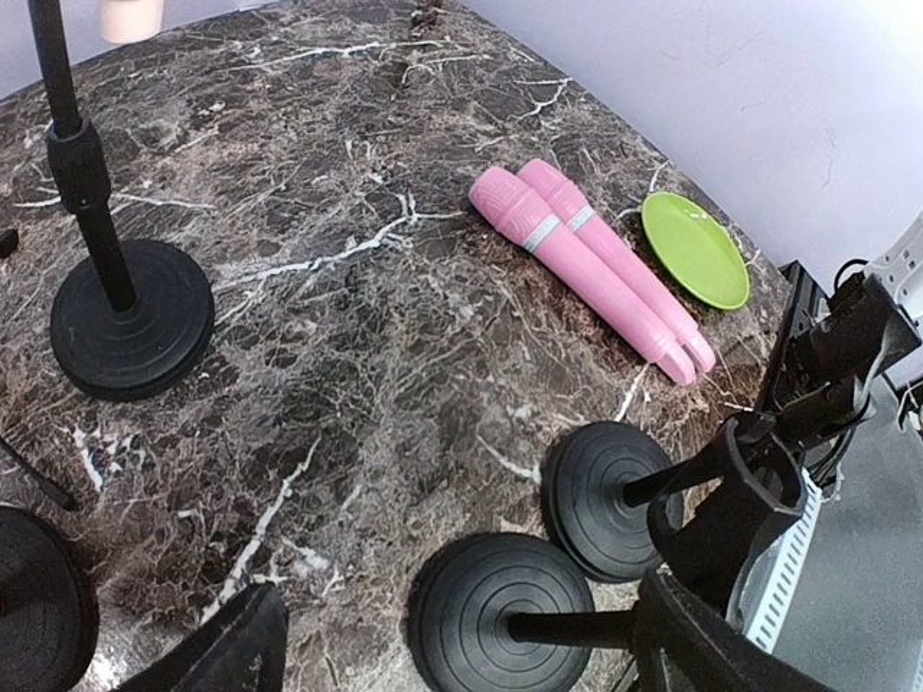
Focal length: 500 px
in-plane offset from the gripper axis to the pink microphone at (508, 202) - Right by 4.1 cm; up by 4.0 cm
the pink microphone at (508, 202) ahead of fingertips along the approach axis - 32.0 cm
